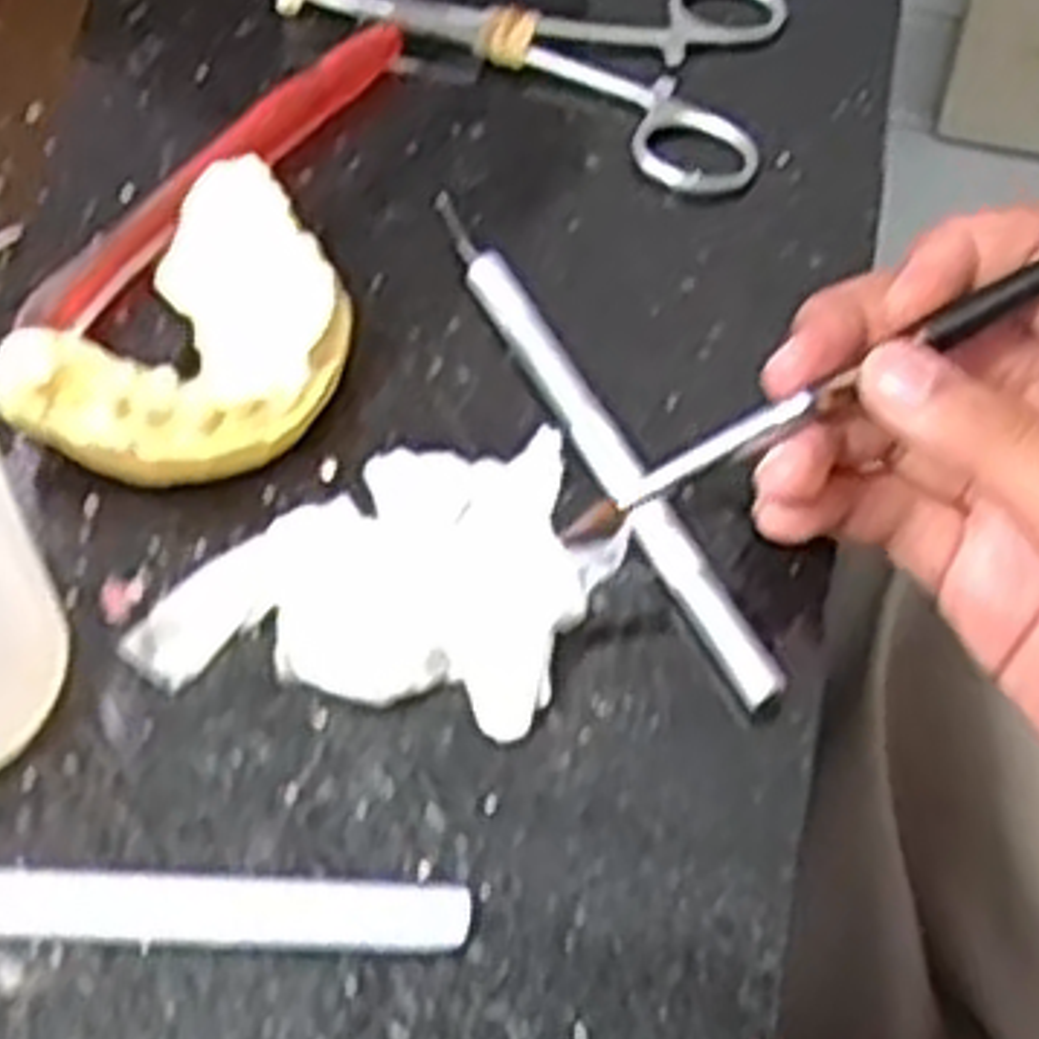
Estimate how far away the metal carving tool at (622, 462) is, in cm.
33.3
